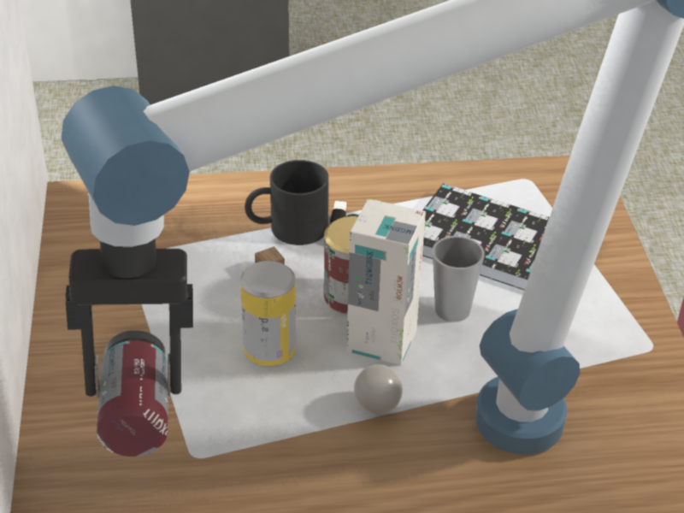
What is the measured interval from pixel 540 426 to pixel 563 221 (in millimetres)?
276

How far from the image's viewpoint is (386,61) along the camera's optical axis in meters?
1.066

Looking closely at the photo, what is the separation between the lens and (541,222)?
1773mm

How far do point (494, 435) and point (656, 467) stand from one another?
0.188 m

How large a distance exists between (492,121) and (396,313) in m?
2.191

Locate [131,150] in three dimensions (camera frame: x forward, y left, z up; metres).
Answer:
(0.984, 0.162, 0.081)

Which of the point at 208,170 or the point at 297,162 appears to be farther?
the point at 208,170

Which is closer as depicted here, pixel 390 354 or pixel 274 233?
pixel 390 354

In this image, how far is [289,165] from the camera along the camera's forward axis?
1.762 metres

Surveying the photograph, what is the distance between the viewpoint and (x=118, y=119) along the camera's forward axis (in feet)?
3.305

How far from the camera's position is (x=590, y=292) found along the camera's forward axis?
1693 millimetres

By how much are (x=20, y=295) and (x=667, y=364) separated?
2.630ft

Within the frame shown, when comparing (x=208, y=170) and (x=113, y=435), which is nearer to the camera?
(x=113, y=435)

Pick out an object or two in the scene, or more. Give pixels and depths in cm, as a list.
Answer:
- mug (295, 209): 171.9 cm
- jar (133, 394): 114.6 cm

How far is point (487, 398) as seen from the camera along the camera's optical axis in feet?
4.903

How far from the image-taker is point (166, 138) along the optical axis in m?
1.002

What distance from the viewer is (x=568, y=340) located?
5.322ft

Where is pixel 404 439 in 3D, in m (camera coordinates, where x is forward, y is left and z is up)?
(1.491, -0.073, -0.213)
